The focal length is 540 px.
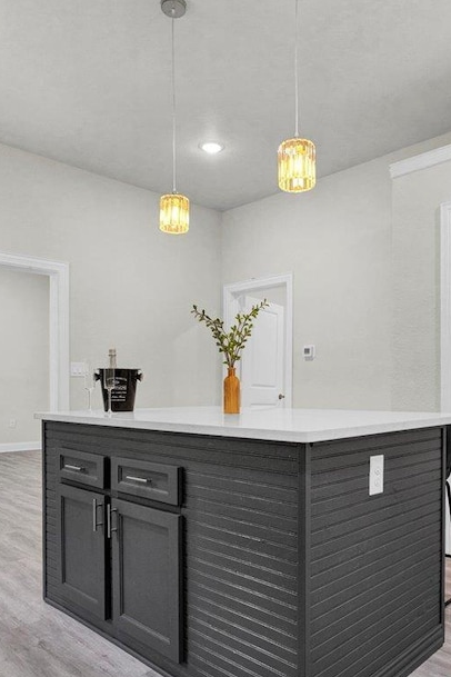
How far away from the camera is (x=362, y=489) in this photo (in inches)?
65.1

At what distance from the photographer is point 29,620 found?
2.36m

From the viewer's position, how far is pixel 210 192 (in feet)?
19.4

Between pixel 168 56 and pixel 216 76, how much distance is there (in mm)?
344

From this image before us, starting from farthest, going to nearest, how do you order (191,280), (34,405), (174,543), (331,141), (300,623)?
1. (34,405)
2. (191,280)
3. (331,141)
4. (174,543)
5. (300,623)

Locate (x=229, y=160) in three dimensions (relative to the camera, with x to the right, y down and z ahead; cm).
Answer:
(5, -156, 509)

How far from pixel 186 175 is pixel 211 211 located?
100 centimetres

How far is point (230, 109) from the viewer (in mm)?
4174

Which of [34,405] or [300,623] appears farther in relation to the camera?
[34,405]

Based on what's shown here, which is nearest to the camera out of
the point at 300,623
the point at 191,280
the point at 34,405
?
the point at 300,623

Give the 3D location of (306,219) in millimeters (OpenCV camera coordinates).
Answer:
(799, -1139, 5451)

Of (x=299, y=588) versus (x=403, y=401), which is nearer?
(x=299, y=588)

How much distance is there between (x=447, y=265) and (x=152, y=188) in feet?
11.0

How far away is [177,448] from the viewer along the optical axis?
1849 millimetres

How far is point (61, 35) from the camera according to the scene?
3.42 metres

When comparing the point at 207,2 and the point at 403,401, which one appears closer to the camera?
the point at 207,2

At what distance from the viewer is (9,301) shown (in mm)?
8856

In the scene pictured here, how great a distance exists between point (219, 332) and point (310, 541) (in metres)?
1.10

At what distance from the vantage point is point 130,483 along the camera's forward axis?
79.7 inches

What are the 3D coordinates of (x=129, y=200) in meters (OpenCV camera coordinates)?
(-0.95, -1.36, 5.75)

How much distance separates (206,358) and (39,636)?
168 inches

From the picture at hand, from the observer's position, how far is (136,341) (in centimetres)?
568

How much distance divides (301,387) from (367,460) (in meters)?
3.67
